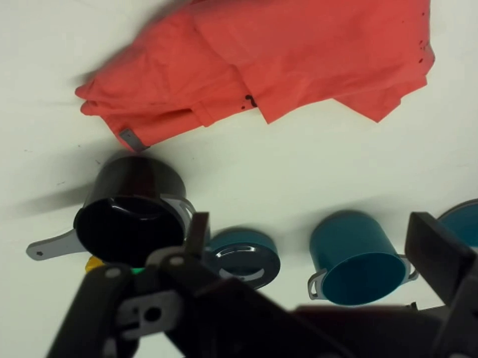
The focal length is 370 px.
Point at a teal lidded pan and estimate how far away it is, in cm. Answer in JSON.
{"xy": [243, 256], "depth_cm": 50.4}
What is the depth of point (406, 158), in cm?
46.4
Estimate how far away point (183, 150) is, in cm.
42.8
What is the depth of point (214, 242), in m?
0.510
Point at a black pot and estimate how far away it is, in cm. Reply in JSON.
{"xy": [134, 213], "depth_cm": 46.6}
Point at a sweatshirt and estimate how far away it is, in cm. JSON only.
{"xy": [294, 54], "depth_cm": 33.9}
